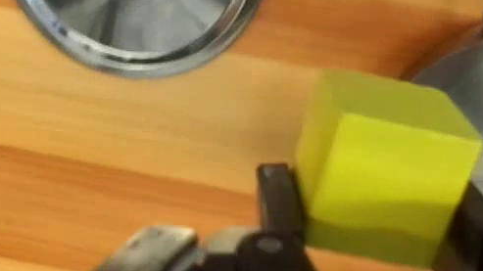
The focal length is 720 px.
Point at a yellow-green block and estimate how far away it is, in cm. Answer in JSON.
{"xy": [389, 150], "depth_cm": 14.3}
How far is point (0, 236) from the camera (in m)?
0.333
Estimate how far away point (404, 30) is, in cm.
26.8
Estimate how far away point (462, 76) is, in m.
0.264
